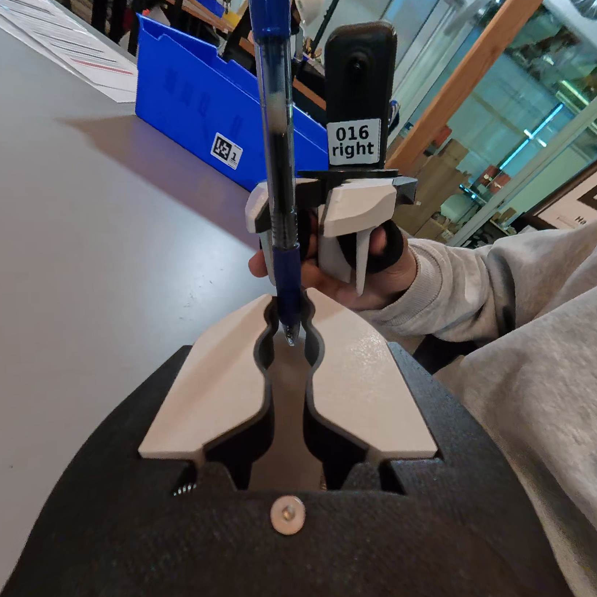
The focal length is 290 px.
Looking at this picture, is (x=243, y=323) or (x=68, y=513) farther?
(x=243, y=323)

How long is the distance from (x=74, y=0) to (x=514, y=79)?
234.05 inches

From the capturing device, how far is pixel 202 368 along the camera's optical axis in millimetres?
83

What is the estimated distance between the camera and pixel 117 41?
2620mm

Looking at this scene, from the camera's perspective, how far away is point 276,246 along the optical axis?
0.371 ft

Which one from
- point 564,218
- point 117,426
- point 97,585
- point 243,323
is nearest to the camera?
point 97,585

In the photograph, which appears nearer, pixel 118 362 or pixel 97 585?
pixel 97 585

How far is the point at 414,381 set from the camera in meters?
0.08

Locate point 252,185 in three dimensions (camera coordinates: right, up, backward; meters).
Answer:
(-0.067, 0.160, -0.429)

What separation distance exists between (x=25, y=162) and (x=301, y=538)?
0.32 meters

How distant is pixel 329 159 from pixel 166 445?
0.782ft

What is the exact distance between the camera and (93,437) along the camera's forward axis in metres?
0.06

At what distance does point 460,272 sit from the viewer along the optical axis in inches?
12.38

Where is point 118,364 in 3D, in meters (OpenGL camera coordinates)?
(-0.102, -0.038, -0.161)

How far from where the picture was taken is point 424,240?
12.45 inches

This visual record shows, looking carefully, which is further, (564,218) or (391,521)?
(564,218)

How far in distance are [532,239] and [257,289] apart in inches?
11.86

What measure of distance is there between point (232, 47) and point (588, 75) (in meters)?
4.39

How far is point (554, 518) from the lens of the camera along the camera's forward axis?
0.18 m

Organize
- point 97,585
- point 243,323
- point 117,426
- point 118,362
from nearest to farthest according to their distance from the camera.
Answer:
point 97,585 < point 117,426 < point 243,323 < point 118,362

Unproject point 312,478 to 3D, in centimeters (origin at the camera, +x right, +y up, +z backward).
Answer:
(0.8, -11.2, -17.5)

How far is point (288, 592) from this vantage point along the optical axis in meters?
0.04

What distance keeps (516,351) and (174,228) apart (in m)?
0.32
